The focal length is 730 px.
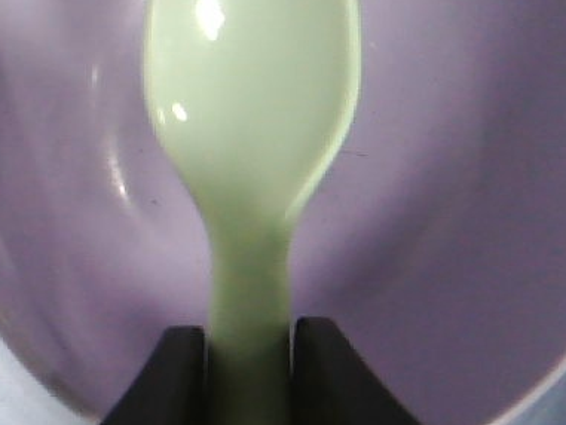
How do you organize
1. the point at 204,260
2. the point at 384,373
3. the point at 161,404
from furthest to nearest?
the point at 204,260, the point at 384,373, the point at 161,404

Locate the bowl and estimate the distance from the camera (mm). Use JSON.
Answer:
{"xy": [499, 159], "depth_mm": 175}

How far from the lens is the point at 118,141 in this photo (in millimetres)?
166

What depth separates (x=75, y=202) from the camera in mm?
159

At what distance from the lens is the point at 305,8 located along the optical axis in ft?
0.392

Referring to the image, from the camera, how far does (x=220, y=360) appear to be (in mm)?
109

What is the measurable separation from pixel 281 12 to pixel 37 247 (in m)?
0.066

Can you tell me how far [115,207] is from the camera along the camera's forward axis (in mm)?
166

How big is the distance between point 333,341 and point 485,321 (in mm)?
60

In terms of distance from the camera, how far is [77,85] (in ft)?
0.520

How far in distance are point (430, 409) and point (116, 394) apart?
2.47 inches

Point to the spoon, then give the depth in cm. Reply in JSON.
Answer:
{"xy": [254, 85], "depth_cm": 12.0}

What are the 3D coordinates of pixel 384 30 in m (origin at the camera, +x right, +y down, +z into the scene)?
(0.025, -0.045, 0.182)

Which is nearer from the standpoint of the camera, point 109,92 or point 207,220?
point 207,220

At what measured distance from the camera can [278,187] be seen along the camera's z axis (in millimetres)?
119

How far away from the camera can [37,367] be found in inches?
5.55

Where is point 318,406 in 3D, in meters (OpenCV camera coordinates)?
(0.004, 0.024, 0.092)

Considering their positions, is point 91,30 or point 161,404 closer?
point 161,404

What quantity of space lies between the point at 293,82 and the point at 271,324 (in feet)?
0.129
